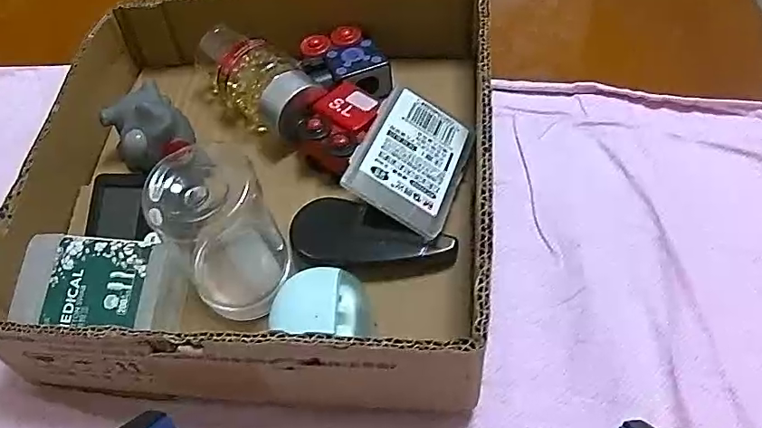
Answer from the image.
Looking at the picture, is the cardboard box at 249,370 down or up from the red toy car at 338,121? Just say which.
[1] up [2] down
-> 2
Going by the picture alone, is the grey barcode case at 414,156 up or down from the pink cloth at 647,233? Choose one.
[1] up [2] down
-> 1
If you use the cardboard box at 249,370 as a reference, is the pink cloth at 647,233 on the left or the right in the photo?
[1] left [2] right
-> 2
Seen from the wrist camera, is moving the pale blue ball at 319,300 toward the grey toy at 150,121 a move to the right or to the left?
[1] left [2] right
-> 1
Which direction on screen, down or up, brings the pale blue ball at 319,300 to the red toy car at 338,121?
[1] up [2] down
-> 1
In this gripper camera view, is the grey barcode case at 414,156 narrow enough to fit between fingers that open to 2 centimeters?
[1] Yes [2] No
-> 2
